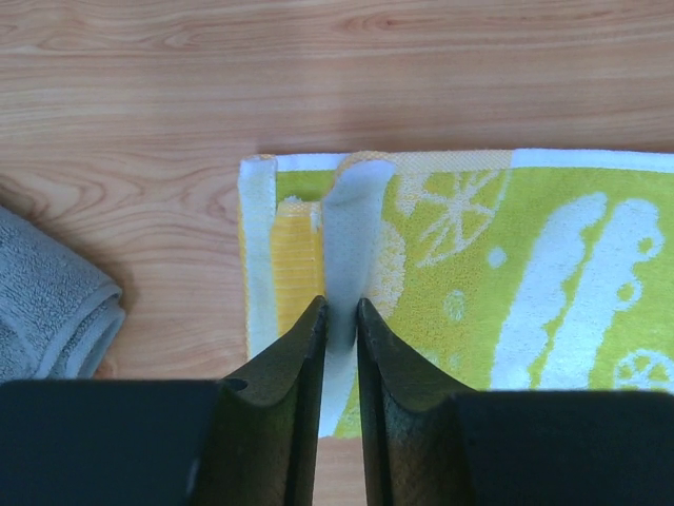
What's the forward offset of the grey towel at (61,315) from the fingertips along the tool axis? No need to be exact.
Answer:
~0.01 m
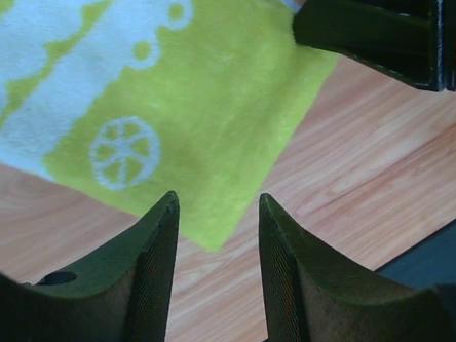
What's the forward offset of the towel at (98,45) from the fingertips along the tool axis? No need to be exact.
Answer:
~0.06 m
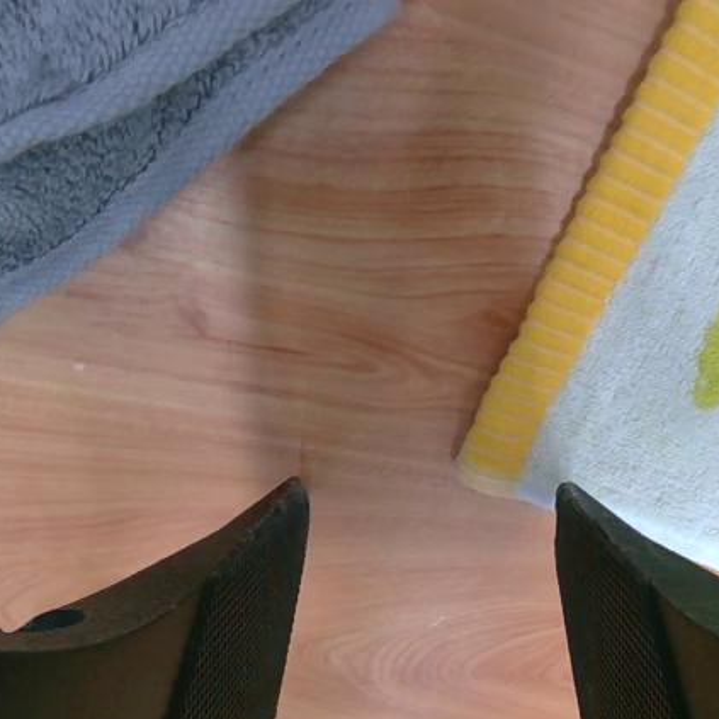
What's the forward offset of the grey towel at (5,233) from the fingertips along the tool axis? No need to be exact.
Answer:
~0.01 m
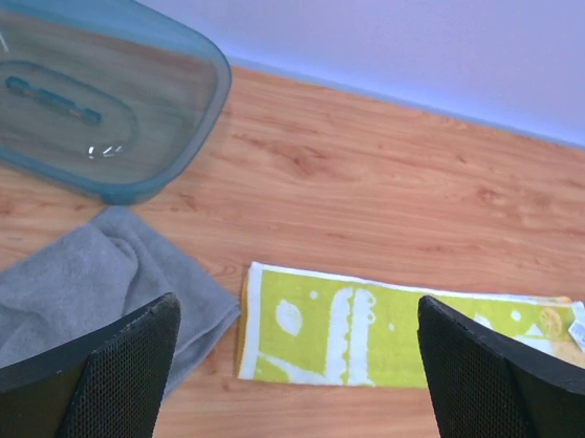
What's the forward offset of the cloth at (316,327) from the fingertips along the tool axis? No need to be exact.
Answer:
~0.15 m
